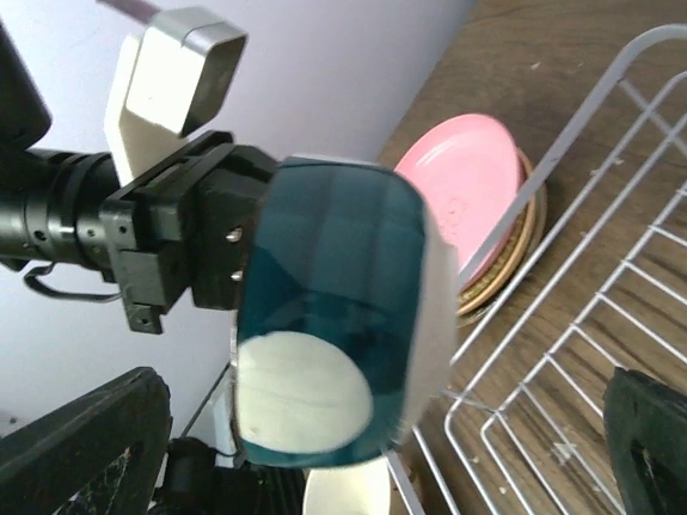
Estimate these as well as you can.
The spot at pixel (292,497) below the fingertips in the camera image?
yes
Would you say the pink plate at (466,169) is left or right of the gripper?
right
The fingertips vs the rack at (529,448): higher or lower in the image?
higher
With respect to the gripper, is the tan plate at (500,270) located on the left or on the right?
right
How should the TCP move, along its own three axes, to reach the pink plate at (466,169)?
80mm to the right, then 73mm down, then 379mm forward
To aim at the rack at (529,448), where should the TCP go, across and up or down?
107mm to the right, then 223mm down
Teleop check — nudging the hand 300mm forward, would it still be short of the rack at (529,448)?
no
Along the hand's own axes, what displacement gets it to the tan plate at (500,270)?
94mm to the right, then 123mm down, then 264mm forward
